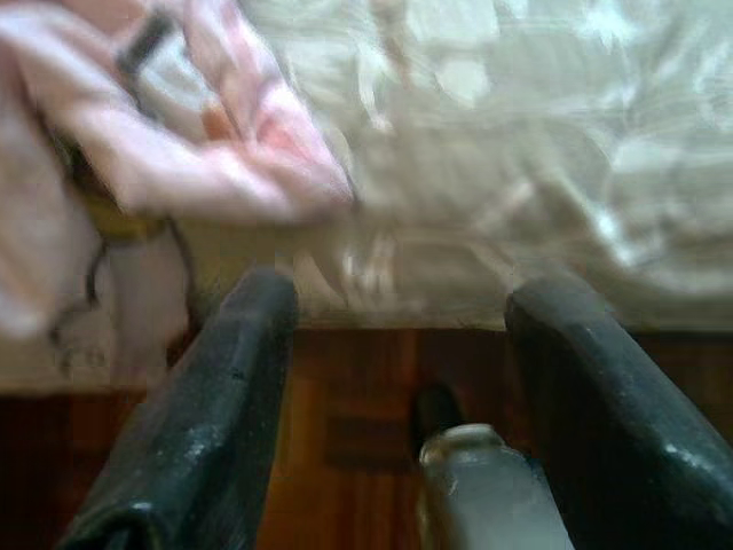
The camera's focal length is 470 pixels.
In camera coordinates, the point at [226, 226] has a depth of 24 centimetres.
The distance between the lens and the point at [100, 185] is 21 centimetres.
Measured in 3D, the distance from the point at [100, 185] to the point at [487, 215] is 19 centimetres.
